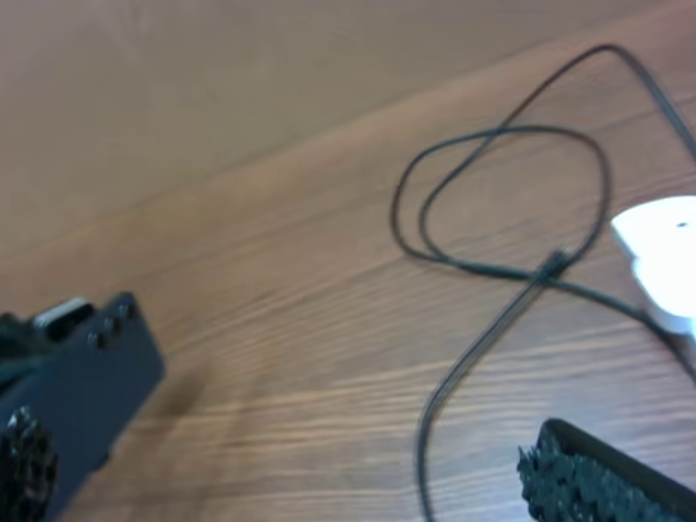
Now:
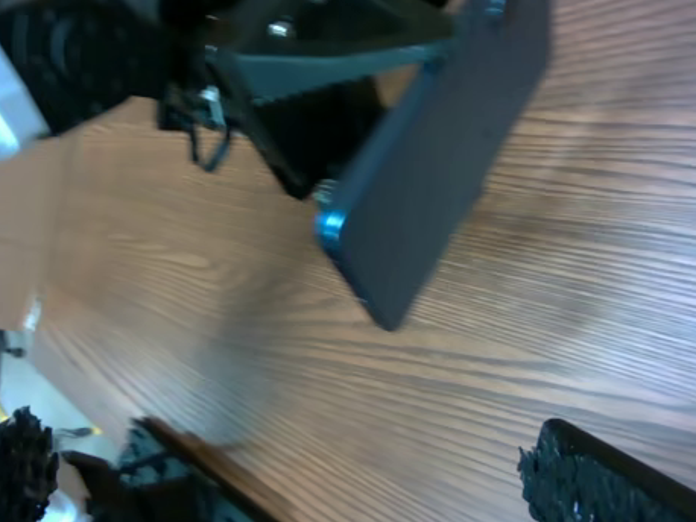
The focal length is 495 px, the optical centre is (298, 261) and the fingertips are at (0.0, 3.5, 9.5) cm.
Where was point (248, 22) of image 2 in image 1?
out of view
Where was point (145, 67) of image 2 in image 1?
out of view
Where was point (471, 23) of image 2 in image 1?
[72, 347]
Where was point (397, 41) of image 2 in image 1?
[22, 356]
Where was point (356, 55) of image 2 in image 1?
out of view
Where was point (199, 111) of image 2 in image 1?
out of view
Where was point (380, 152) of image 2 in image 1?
out of view
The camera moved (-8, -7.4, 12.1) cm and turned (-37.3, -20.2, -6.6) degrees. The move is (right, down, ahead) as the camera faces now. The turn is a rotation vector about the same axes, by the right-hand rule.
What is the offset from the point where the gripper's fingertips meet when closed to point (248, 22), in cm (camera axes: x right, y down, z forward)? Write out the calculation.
Same point in image 1: out of view, so can't triangulate
Estimated depth ≈ 17.9 cm
Right of the camera = (x - centre x) × depth / focal length = (248 - 298) × 17.9 / 495 = -1.8 cm
Down from the camera = (y - centre y) × depth / focal length = (22 - 261) × 17.9 / 495 = -8.6 cm
From the fingertips = (right, down, depth) - fingertips = (-1.8, -8.6, 17.9) - (0.0, 3.5, 9.5) = (-1.8, -12.1, 8.4) cm
Is that point where the fingertips would close? no
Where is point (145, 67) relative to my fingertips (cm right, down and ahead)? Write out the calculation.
Same point in image 1: out of view, so can't triangulate
Estimated depth ≈ 23.9 cm
Right of the camera = (x - centre x) × depth / focal length = (145 - 298) × 23.9 / 495 = -7.4 cm
Down from the camera = (y - centre y) × depth / focal length = (67 - 261) × 23.9 / 495 = -9.4 cm
From the fingertips = (right, down, depth) - fingertips = (-7.4, -9.4, 23.9) - (0.0, 3.5, 9.5) = (-7.4, -12.9, 14.4) cm
Is that point where the fingertips would close? no
